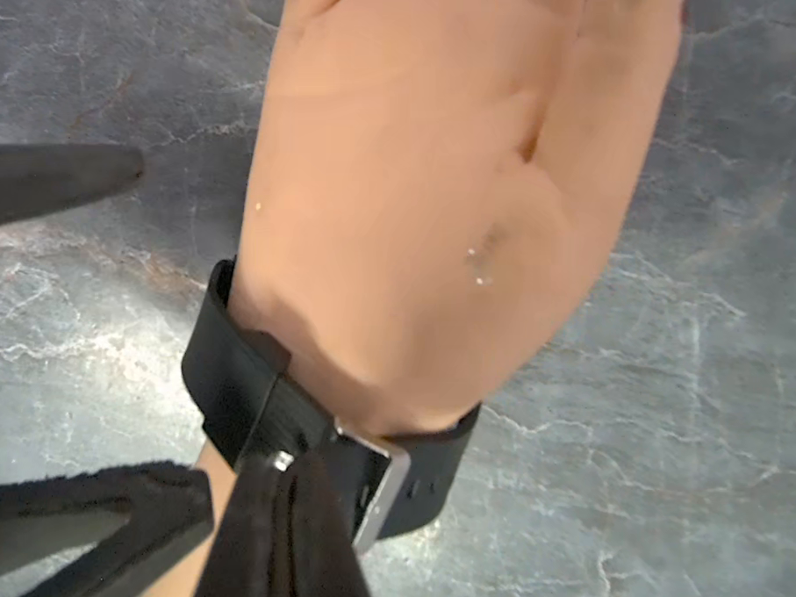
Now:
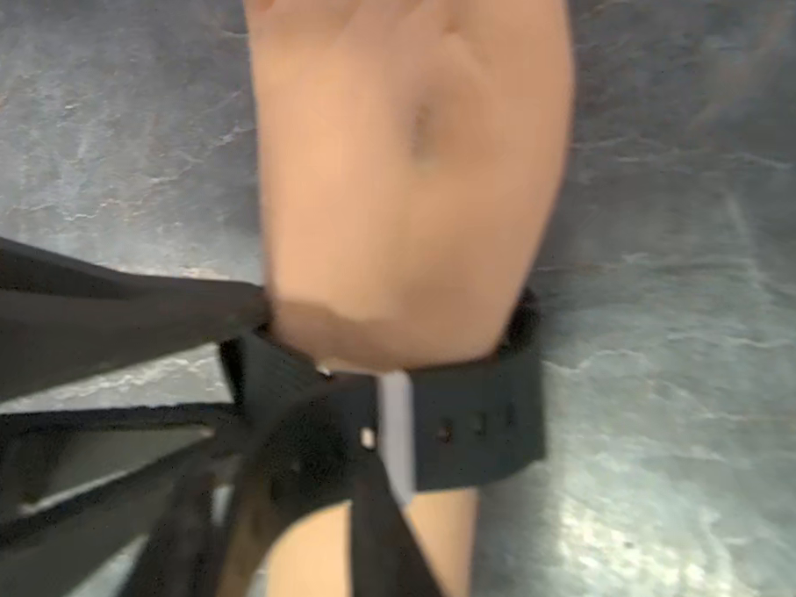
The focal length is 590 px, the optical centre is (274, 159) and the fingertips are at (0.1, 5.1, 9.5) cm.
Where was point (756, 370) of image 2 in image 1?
[672, 456]
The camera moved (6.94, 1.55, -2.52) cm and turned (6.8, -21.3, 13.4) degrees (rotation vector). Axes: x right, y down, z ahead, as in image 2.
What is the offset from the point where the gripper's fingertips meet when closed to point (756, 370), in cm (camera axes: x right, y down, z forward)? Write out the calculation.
Match in image 1: (672, 456)
Lens distortion: small
With the camera's turn undone = (672, 456) rotated by (-6.8, 21.3, -13.4) degrees = (1319, 536)
Parallax in x = 1319 - 756 = 563 px
Pixels from centre = 1319 - 274 = 1045 px
Depth = (focal length × move right - pixels from centre × move ahead) / parallax = (590 × 6.94 - 1045 × (-2.52)) / 563 = (4094.6 - (-2633.4)) / 563 = 6728 / 563 = 12.0 cm
Right of the camera ≈ 9.8 cm
Down from the camera ≈ 4.0 cm
From the fingertips = (right, down, depth) - fingertips = (9.8, 4.0, 12.0) - (0.1, 5.1, 9.5) = (9.7, -1.1, 2.5) cm
Between the fingers? no
